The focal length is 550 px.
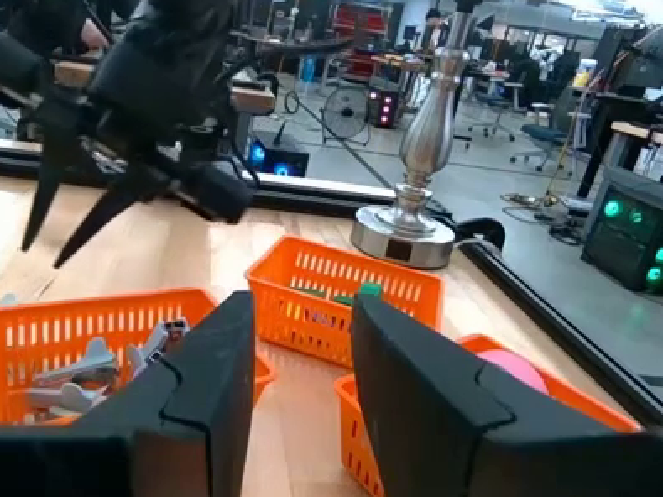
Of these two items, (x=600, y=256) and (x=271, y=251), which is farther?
(x=600, y=256)

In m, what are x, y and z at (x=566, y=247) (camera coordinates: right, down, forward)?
(1.491, -0.011, 3.728)

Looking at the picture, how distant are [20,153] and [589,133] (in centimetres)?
418.7

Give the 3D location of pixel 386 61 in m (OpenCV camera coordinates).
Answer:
(0.410, -1.423, 4.170)

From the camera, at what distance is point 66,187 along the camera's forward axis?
672 millimetres

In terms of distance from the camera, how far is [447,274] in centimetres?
66.4

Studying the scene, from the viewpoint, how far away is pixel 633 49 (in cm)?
379.0

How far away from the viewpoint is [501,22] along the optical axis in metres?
4.490

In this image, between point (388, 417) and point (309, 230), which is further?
point (309, 230)

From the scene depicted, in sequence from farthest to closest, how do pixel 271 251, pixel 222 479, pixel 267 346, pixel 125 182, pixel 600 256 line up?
pixel 600 256 > pixel 271 251 > pixel 267 346 > pixel 125 182 > pixel 222 479

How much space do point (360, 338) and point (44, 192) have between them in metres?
0.275

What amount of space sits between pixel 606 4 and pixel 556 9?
1.087 ft

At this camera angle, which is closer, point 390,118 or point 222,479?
point 222,479

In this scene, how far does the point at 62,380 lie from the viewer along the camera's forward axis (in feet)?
1.031

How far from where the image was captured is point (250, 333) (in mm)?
87

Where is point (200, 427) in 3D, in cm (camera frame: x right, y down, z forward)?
(-1.4, 1.9, 5.7)

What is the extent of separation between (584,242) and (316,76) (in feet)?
7.048

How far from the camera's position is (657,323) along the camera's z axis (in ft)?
9.358

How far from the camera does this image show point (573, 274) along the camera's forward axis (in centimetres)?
327.4

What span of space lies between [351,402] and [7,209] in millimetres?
477

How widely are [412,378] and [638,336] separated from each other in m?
2.940

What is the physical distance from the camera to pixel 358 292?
50.5 cm

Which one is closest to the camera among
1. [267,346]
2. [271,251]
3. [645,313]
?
[267,346]
